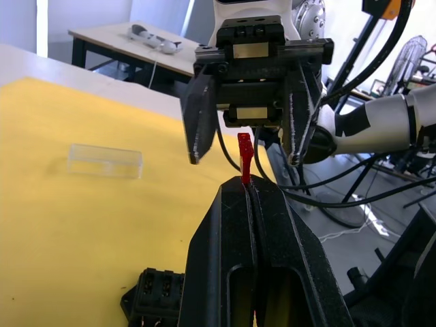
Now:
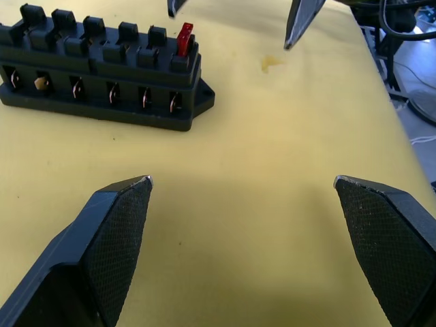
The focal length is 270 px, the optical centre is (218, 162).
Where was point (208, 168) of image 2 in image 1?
out of view
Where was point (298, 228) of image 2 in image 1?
out of view
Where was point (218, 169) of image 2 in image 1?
out of view
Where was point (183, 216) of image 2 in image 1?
out of view
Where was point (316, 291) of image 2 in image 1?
out of view
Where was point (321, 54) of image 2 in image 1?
hidden
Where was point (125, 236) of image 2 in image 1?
on the gripper
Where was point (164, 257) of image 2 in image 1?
out of view
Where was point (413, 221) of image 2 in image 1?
on the gripper
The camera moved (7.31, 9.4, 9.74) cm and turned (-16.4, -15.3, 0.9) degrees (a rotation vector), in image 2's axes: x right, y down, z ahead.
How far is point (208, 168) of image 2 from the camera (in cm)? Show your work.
In image 1: out of view, so can't triangulate
Depth by eye ≈ 12.2 cm
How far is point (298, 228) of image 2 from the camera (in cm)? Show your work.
In image 1: out of view, so can't triangulate
Depth by eye ≈ 10.7 cm
